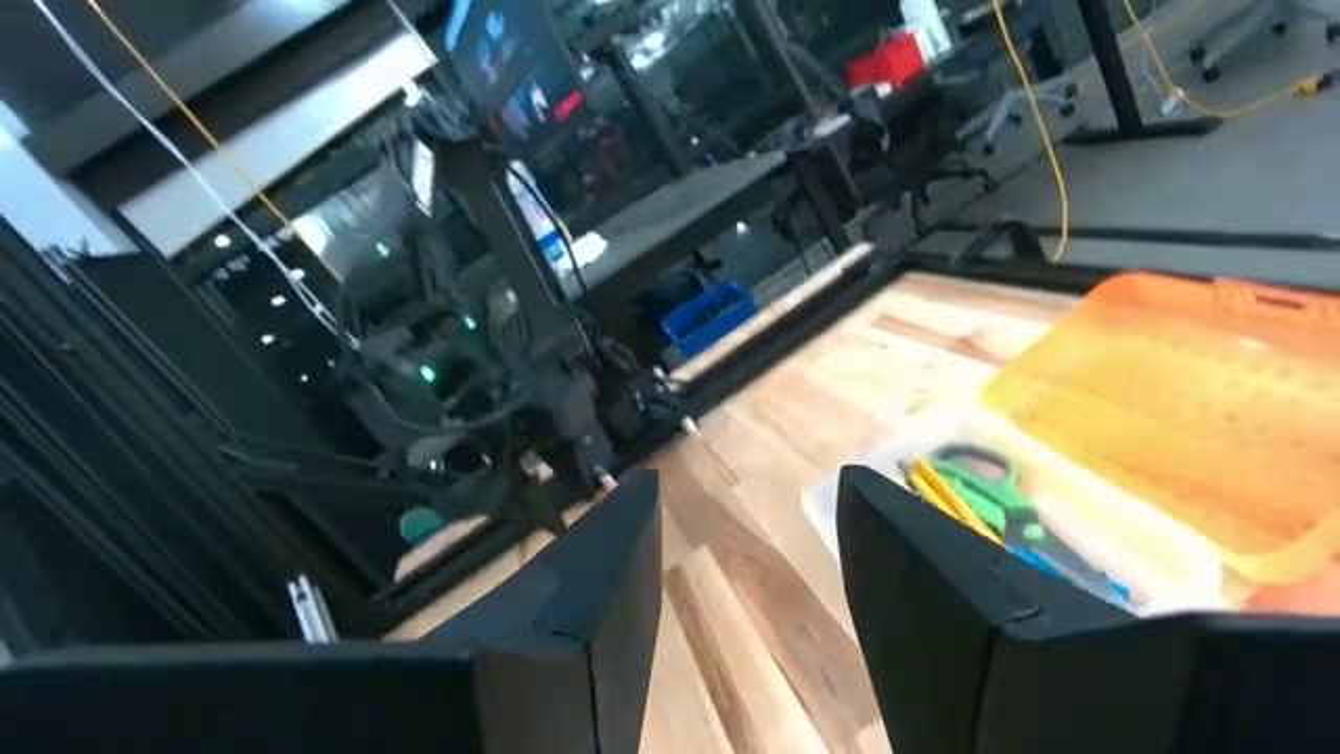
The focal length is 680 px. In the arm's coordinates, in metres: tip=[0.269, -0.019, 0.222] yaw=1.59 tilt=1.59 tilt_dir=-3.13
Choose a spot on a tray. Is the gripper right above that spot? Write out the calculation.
Tray: pixel (1175, 386)
Where the gripper would land: below the picture
Error right in the picture ~ 0.186 m
Error up in the picture ~ 0.270 m
Picture right, in the arm's axes = (cos(yaw), sin(yaw)) = (cos(1.59), sin(1.59)) = (-0.019, 1.000)
Picture up, in the arm's axes = (-sin(yaw), cos(yaw)) = (-1.000, -0.019)
Move = error right * picture right + error up * picture up = 0.186 * (-0.019, 1.000) + 0.270 * (-1.000, -0.019) = (-0.274, 0.181) m
New position = tip + move = (0.269, -0.019) + (-0.274, 0.181) = (-0.005, 0.162) m
Distance to move = sqrt((-0.274)**2 + 0.181**2) = 0.328 m
Lined up (within 0.02 m)? 0.328 >= 0.02, so no
